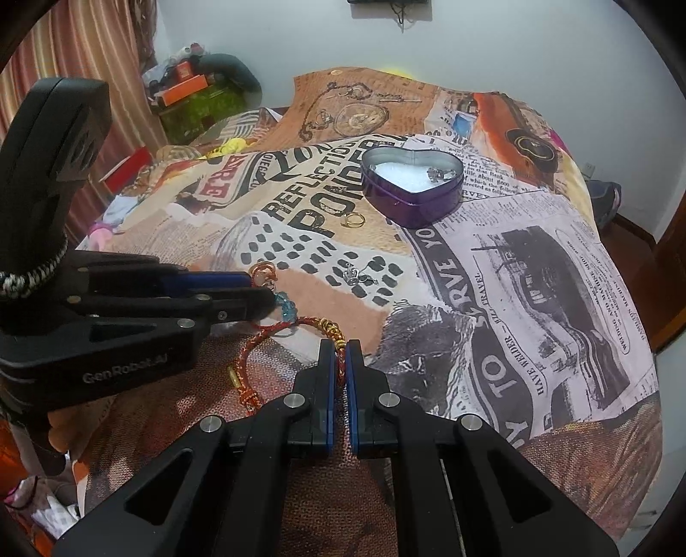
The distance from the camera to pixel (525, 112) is 45.9 centimetres.
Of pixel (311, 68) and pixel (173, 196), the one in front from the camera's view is pixel (173, 196).
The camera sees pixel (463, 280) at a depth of 16.4 centimetres.
